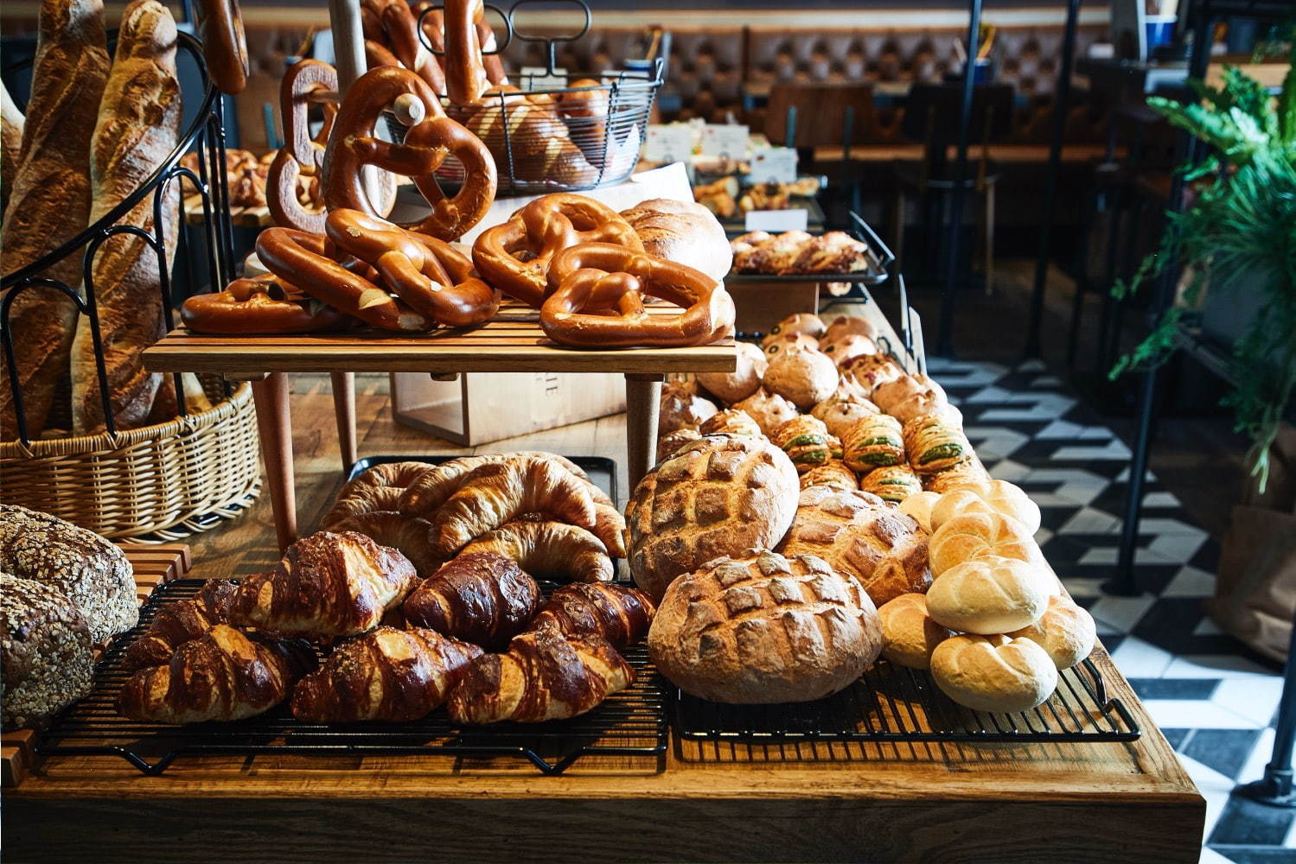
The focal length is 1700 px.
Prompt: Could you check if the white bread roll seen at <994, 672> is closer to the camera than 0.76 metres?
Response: nope

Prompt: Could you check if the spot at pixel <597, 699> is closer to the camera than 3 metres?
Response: yep

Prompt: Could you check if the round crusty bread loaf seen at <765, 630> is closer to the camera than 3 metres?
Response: yep

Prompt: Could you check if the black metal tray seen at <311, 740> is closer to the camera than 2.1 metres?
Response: yep

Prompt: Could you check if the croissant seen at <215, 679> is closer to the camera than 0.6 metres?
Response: nope

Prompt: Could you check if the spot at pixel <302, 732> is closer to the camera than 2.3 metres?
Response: yep

